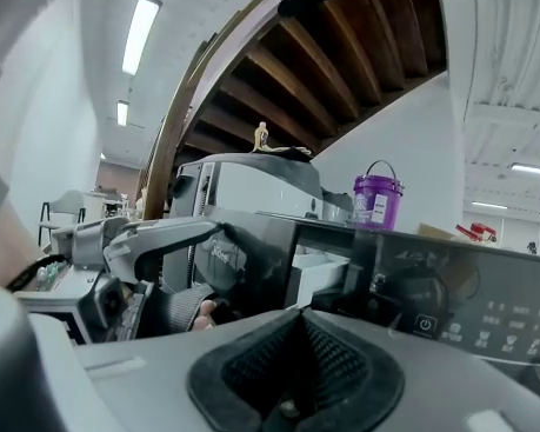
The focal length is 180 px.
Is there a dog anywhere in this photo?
No, there's no dog.

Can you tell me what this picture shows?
A fisheye close-up from a gripper shows a dark, glossy machine with a power symbol and other icons, with a bucket, a wooden staircase and strip lights in the room behind it.

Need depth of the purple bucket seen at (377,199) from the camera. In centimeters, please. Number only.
45.6

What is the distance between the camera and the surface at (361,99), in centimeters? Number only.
137.7

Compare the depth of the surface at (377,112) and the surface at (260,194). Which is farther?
surface at (377,112)

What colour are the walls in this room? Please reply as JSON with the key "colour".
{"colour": "white"}

